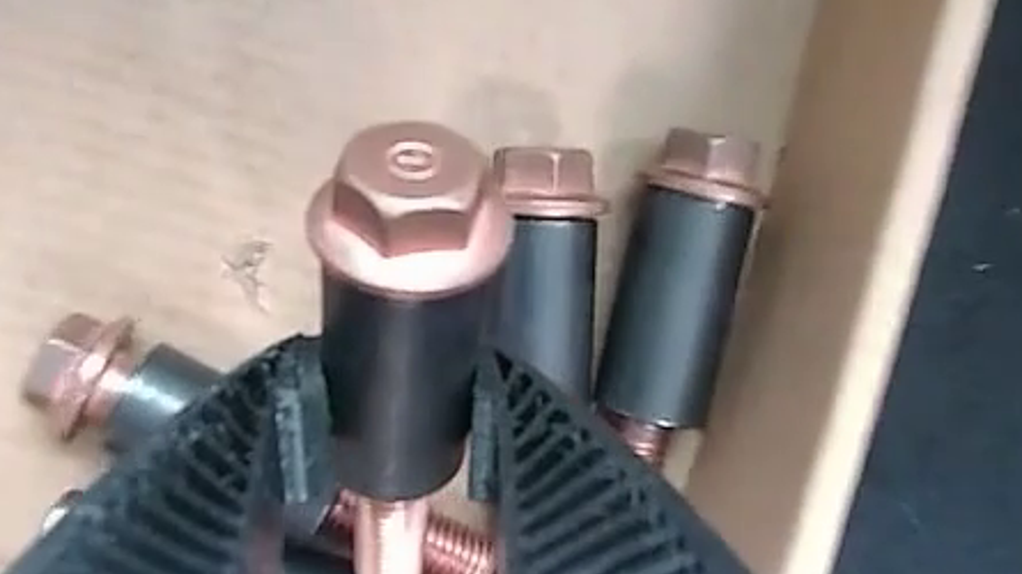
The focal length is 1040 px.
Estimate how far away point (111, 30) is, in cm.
16.6
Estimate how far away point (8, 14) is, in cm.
16.5
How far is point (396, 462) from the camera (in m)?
0.13
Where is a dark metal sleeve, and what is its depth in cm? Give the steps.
Position in the image: (690, 244)
Edges: (646, 422), (698, 198)
Size in pixels = √((698 − 646)² + (422 − 198)²) = 230 px
Real size ≈ 3.4 cm
Distance from the camera = focal length × real size ÷ size in pixels = 1040 × 3.4 ÷ 230 = 15.4 cm
